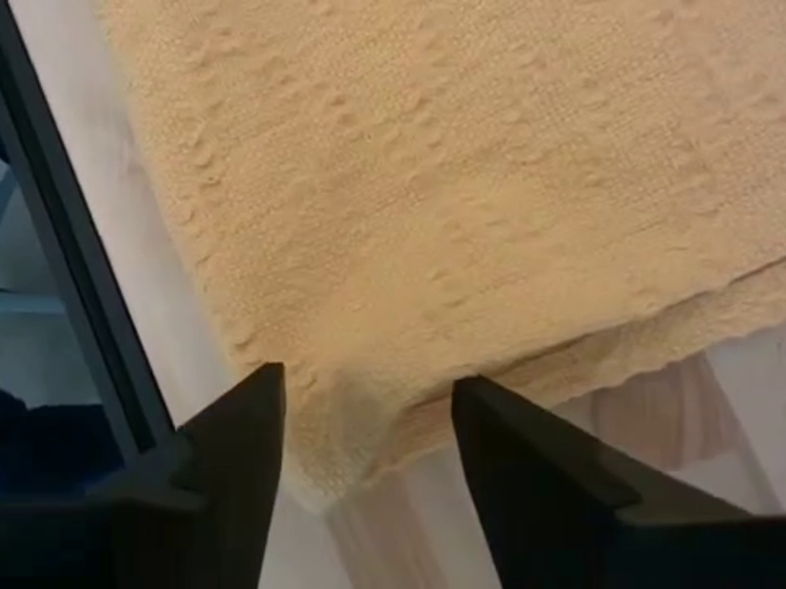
The approach-axis offset between the TCP and the black frame rail located at x=58, y=229 is 7.1 cm.
The lateral offset of the black frame rail located at x=58, y=229 from the gripper fingertips is 9.6 cm to the left.
Aligning the fingers with the black frame rail located at x=58, y=229, as seen in the wrist camera, takes a vertical move of 1.6 cm up.
